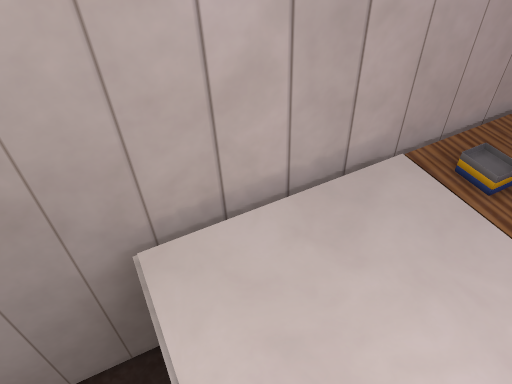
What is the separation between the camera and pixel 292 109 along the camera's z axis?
1.42m

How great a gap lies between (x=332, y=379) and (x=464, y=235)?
2.355 feet

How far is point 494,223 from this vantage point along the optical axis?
1427 mm

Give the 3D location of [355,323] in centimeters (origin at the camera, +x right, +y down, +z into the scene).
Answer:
(29.4, 38.8, 113.1)

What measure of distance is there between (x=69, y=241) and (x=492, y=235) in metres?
1.49

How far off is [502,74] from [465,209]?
880 mm

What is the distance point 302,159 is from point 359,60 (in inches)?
17.42

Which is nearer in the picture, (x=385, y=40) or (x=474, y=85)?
(x=385, y=40)

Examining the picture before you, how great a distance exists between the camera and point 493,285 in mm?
1205

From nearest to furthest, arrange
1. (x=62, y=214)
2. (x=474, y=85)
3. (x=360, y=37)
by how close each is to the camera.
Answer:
(x=62, y=214)
(x=360, y=37)
(x=474, y=85)

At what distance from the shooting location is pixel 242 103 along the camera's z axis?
1304mm

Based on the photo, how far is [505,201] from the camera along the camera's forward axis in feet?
4.94

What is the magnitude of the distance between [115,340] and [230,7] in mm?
1546

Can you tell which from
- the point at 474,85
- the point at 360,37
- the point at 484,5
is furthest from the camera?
the point at 474,85

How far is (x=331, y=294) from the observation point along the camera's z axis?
1.20 metres

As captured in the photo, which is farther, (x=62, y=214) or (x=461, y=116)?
(x=461, y=116)

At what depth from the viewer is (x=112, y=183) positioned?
4.169 feet

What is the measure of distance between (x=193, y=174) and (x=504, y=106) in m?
1.75

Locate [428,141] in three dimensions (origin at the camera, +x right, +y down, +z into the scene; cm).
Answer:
(87.9, -25.7, 195.2)

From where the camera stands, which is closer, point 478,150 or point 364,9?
point 364,9

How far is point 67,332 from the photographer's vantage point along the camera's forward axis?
1.63 meters

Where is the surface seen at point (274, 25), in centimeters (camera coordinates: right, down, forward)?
(5.7, -51.2, 117.9)

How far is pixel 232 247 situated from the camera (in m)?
1.35
